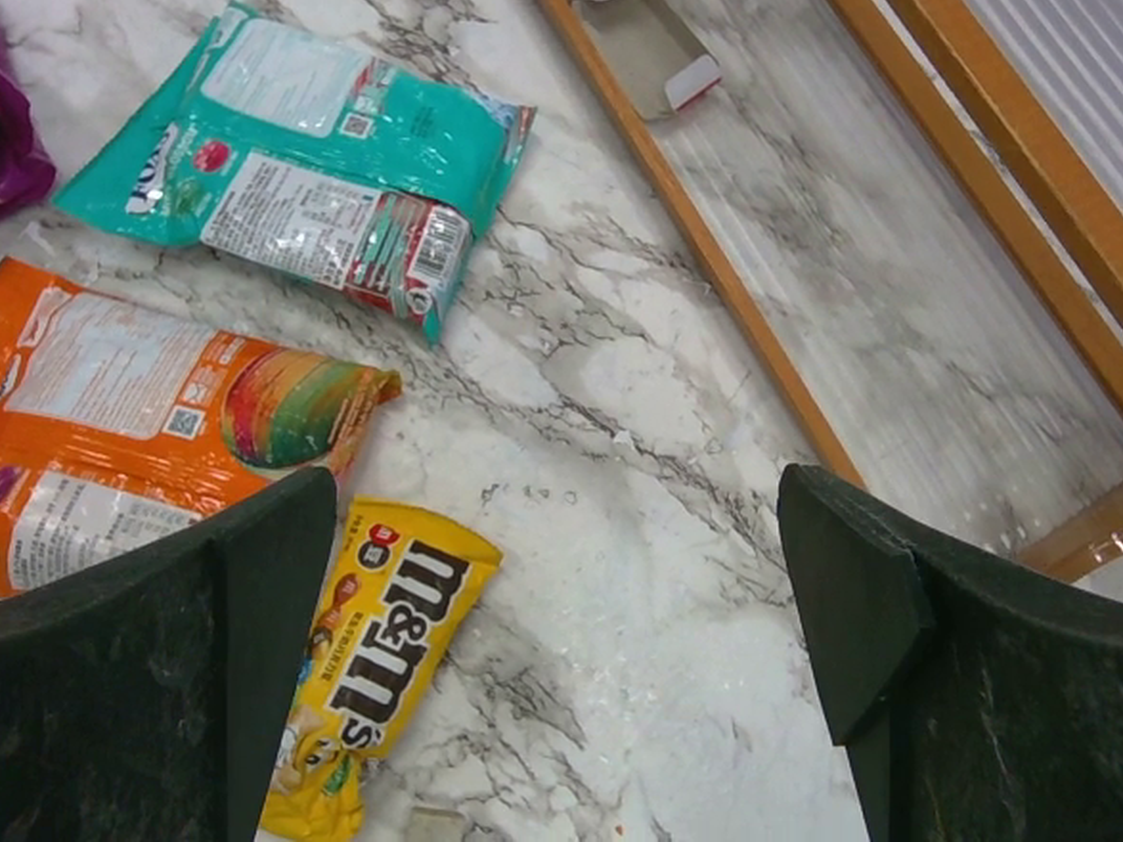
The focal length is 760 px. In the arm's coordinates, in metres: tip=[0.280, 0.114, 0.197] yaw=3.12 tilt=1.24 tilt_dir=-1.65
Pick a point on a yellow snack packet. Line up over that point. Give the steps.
Yellow snack packet: at (410, 573)
Going straight down, the gripper lands at: (496, 575)
Offset right in the image ~ -0.034 m
Offset up in the image ~ -0.001 m
Image right, in the arm's axes = (cos(yaw), sin(yaw)) = (cos(3.12), sin(3.12)) = (-1.000, 0.022)
Image up, in the arm's axes = (-sin(yaw), cos(yaw)) = (-0.022, -1.000)
Move = offset right * image right + offset up * image up = -0.034 * (-1.000, 0.022) + (-0.001) * (-0.022, -1.000) = (0.034, 0.000) m
Target = tip + move = (0.280, 0.114) + (0.034, 0.000) = (0.314, 0.114) m
Length of the move = sqrt(0.034**2 + 0.000**2) = 0.034 m
Lined up before the move (within 0.02 m)? 0.034 >= 0.02, so no
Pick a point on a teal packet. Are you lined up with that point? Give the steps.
Teal packet: at (287, 152)
Going straight down, the gripper lands at: (496, 575)
Offset right in the image ~ -0.099 m
Offset up in the image ~ 0.176 m
Image right, in the arm's axes = (cos(yaw), sin(yaw)) = (cos(3.12), sin(3.12)) = (-1.000, 0.022)
Image up, in the arm's axes = (-sin(yaw), cos(yaw)) = (-0.022, -1.000)
Move = offset right * image right + offset up * image up = -0.099 * (-1.000, 0.022) + 0.176 * (-0.022, -1.000) = (0.095, -0.178) m
Target = tip + move = (0.280, 0.114) + (0.095, -0.178) = (0.375, -0.064) m
Length of the move = sqrt(0.095**2 + (-0.178)**2) = 0.202 m
Lined up (within 0.02 m)? 0.202 >= 0.02, so no
